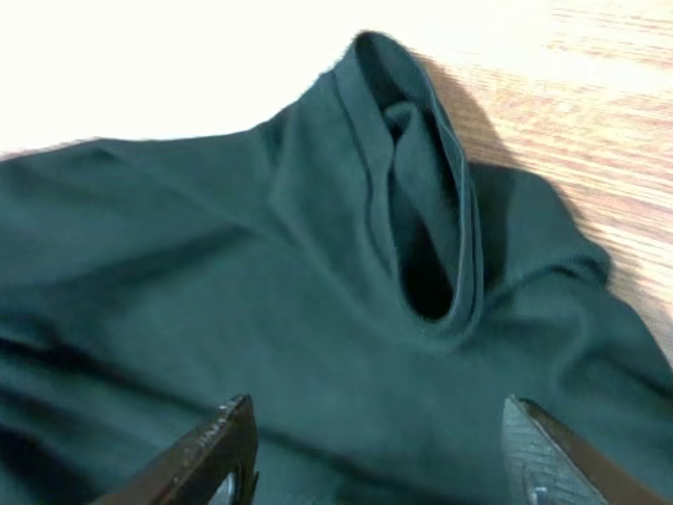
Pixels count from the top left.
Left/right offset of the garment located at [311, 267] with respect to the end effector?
left by 1.5 in
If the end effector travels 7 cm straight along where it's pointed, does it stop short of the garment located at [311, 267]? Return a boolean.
true
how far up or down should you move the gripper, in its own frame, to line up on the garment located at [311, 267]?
down by 1.1 in
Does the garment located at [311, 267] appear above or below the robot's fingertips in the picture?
above
